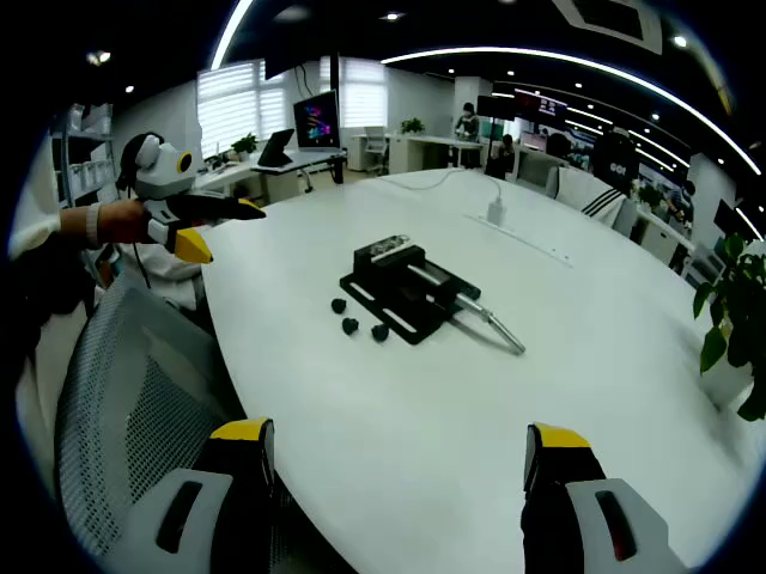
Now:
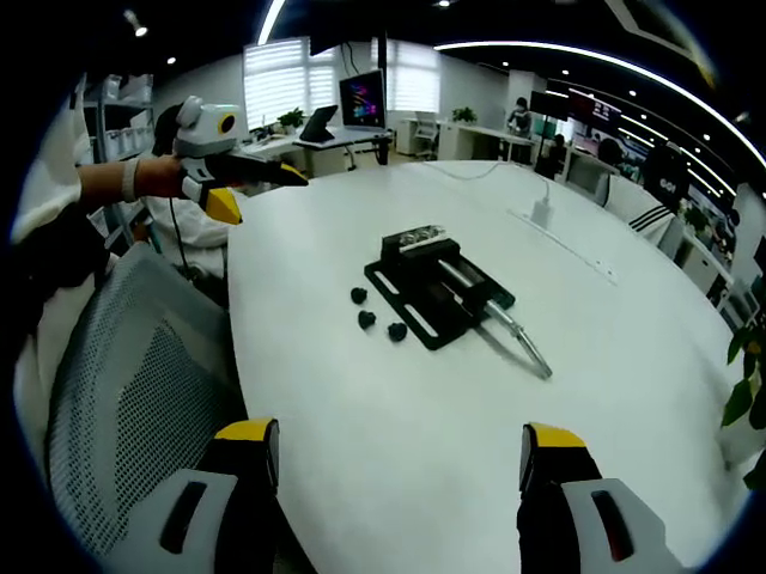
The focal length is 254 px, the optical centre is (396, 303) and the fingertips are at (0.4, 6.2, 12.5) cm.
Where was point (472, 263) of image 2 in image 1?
[436, 265]
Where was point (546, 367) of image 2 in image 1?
[519, 345]
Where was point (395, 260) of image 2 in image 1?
[367, 270]
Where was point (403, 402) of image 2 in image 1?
[395, 392]
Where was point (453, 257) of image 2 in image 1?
[419, 261]
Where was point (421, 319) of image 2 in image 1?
[400, 319]
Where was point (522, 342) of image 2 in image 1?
[493, 325]
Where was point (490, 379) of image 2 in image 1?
[469, 362]
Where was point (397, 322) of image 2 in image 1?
[378, 324]
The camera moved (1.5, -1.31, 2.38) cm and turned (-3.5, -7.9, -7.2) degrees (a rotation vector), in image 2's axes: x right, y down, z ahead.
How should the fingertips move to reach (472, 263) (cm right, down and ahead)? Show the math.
Same point in image 1: (436, 265)
Lens distortion: small
With the camera's turn undone = (436, 265) rotated by (3.5, 7.9, 7.2) degrees = (479, 255)
Parallax in y = 255 - 263 = -8 px, too small to triangulate
Estimated depth ~ 33.5 cm
Right of the camera ~ 10.4 cm
Down from the camera ~ -5.5 cm
From the fingertips = (right, down, depth) - fingertips = (10.4, -5.5, 33.5) - (0.4, 6.2, 12.5) = (10.0, -11.7, 21.0) cm
Between the fingers? no
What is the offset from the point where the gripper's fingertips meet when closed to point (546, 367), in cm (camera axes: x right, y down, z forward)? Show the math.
Same point in image 1: (519, 345)
Lens distortion: too large to triangulate
Estimated depth ~ 21.3 cm
Right of the camera ~ 14.8 cm
Down from the camera ~ 6.3 cm
From the fingertips = (right, down, depth) - fingertips = (14.8, 6.3, 21.3) - (0.4, 6.2, 12.5) = (14.4, 0.1, 8.8) cm
Between the fingers? no
